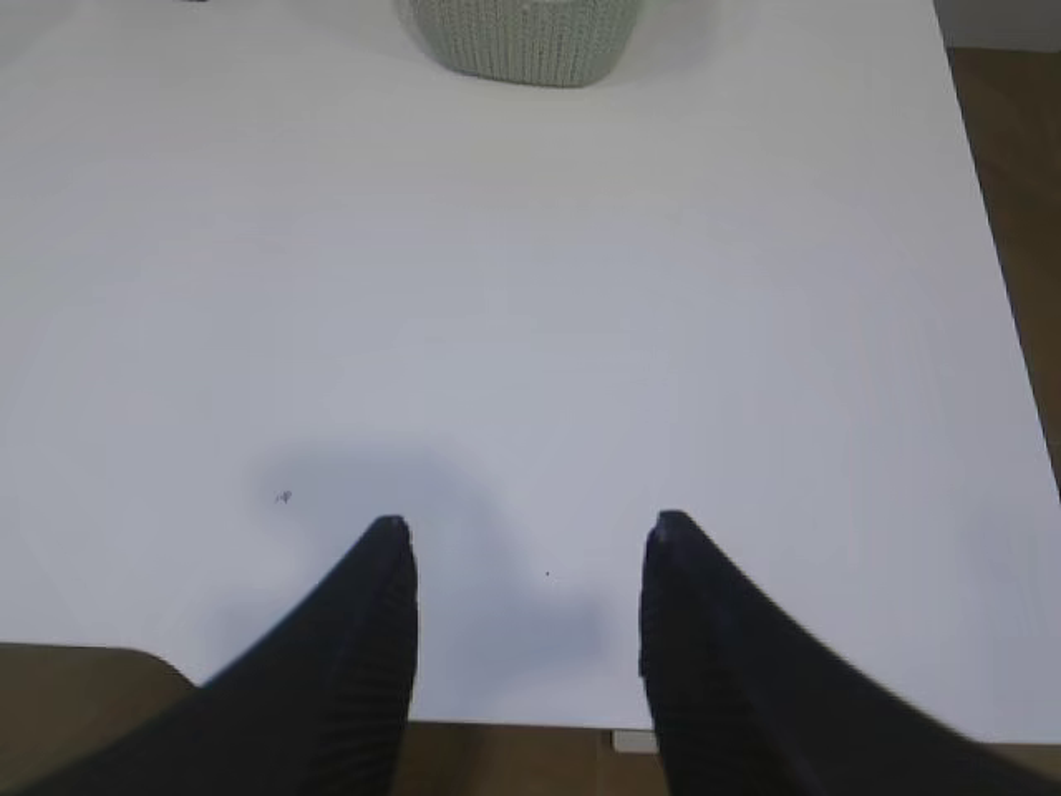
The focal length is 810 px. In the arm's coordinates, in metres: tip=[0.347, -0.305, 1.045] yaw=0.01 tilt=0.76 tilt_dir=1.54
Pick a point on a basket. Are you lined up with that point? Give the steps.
Basket: at (523, 37)
Where the gripper would land, going straight down: (496, 611)
Error right in the picture ~ 0.015 m
Error up in the picture ~ 0.316 m
Picture right, in the arm's axes = (cos(yaw), sin(yaw)) = (cos(0.01), sin(0.01)) = (1.000, 0.010)
Picture up, in the arm's axes = (-sin(yaw), cos(yaw)) = (-0.010, 1.000)
Move = error right * picture right + error up * picture up = 0.015 * (1.000, 0.010) + 0.316 * (-0.010, 1.000) = (0.012, 0.316) m
New position = tip + move = (0.347, -0.305) + (0.012, 0.316) = (0.359, 0.011) m
Distance to move = sqrt(0.012**2 + 0.316**2) = 0.316 m
Lined up (within 0.02 m)? 0.316 >= 0.02, so no
